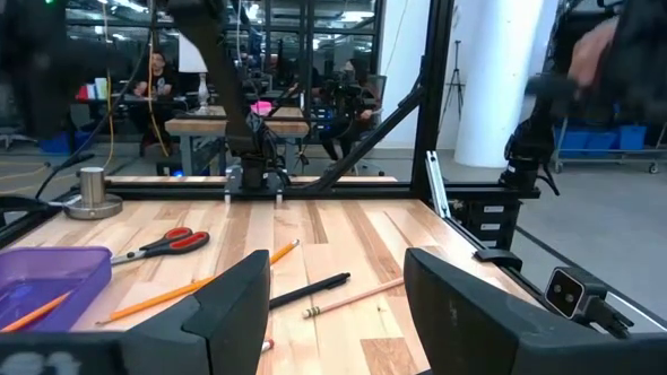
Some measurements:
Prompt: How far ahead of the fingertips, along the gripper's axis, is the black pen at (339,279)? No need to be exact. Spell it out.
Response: thirty-one centimetres

